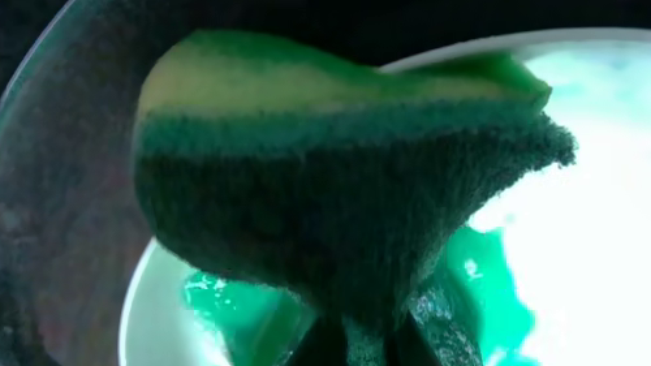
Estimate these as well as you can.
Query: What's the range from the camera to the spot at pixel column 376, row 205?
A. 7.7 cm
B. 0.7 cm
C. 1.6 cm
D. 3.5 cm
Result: A.
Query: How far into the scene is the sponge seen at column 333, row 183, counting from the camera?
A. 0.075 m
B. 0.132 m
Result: A.
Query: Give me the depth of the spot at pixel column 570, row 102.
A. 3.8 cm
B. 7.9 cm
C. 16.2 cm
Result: B.
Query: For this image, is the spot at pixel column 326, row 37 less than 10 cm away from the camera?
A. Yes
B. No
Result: A.
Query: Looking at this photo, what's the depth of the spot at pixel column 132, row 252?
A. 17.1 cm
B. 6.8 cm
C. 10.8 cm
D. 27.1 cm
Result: C.
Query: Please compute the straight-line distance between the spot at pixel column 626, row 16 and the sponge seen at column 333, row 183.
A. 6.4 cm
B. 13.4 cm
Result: A.
